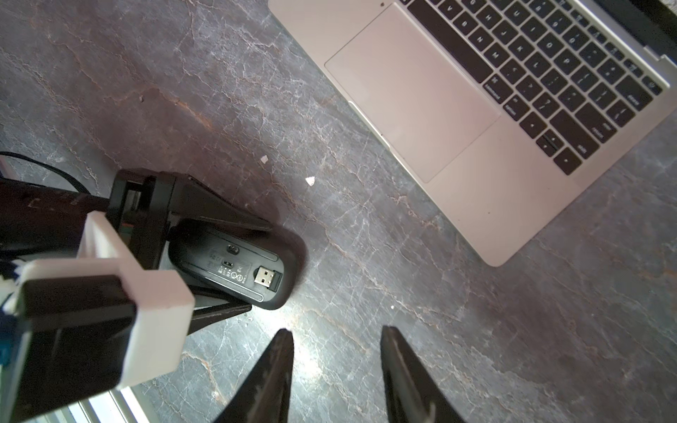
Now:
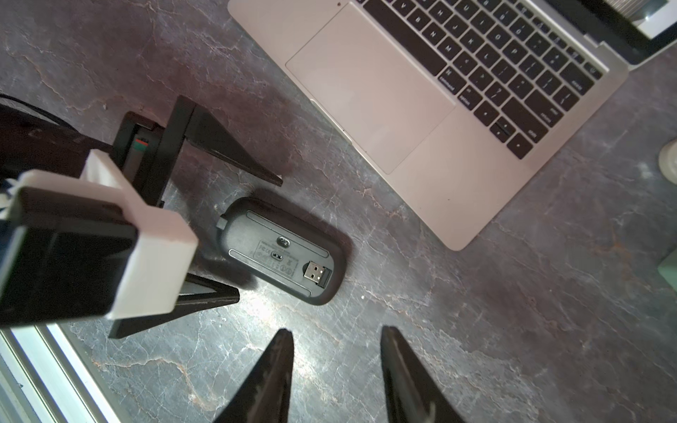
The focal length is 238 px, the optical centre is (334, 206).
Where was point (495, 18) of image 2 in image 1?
[547, 26]
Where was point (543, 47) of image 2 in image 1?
[598, 58]
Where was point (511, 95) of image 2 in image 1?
[561, 107]
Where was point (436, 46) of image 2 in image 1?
[482, 52]
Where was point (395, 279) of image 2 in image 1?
[427, 290]
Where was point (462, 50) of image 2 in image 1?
[510, 57]
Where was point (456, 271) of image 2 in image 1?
[492, 288]
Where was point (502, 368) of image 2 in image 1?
[536, 392]
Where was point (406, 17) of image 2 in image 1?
[452, 20]
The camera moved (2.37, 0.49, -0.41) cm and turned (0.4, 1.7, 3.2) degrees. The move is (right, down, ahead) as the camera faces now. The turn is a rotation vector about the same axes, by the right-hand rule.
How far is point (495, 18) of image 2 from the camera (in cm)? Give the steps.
Match in image 1: (547, 26)
Lens distortion: small, but non-square pixels can throw off triangulation
Depth by eye ≈ 21.5 cm
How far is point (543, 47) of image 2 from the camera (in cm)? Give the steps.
Match in image 1: (598, 58)
Lens distortion: small, but non-square pixels can throw off triangulation
Depth by eye ≈ 20.9 cm
